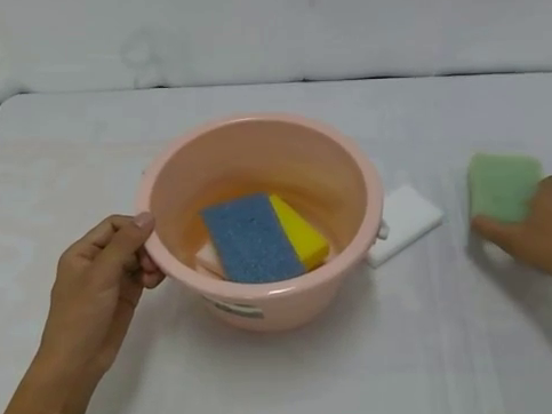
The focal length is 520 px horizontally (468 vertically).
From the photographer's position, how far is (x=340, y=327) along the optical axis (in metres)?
0.516

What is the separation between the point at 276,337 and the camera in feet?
1.673

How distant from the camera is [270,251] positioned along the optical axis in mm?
475

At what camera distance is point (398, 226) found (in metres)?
0.552

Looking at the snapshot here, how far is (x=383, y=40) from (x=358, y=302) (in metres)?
0.378

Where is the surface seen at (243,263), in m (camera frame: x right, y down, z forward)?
(-0.028, 0.055, 0.464)

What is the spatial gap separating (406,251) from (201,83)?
15.16 inches

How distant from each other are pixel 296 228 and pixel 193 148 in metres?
0.131

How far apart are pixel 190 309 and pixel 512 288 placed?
32.1 centimetres

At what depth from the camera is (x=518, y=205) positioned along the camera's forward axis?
52.4 cm

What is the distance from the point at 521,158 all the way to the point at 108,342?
1.507ft

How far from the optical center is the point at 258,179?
0.519m

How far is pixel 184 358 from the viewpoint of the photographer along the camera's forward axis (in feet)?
1.642

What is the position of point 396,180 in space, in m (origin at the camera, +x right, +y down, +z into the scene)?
(0.135, -0.033, 0.589)

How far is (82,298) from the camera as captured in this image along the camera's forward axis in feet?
1.195

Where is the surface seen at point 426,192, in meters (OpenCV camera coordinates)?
(0.173, -0.019, 0.606)

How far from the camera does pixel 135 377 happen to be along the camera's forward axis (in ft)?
1.614

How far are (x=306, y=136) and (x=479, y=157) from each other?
0.212m
